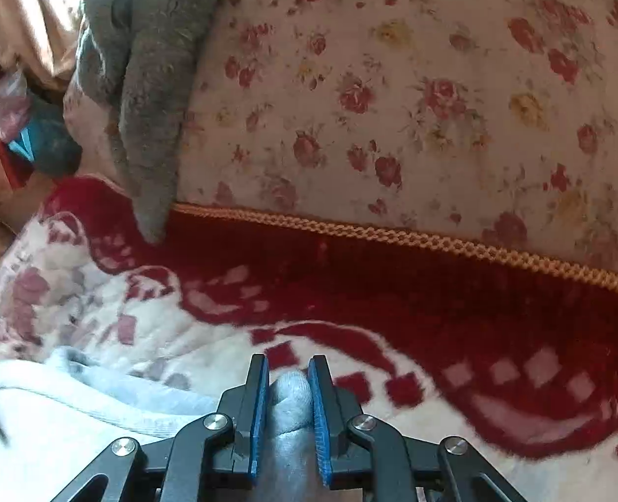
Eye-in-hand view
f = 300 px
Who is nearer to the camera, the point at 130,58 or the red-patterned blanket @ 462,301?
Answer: The red-patterned blanket @ 462,301 is closest.
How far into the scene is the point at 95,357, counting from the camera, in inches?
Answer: Approximately 10.0 inches.
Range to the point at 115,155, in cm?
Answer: Roughly 37.3 centimeters from the viewpoint.
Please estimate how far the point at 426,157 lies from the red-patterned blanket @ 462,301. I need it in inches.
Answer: About 3.8 inches apart.
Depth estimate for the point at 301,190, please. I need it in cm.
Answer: Approximately 24.6 centimeters.
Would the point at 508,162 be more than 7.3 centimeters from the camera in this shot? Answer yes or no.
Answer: Yes
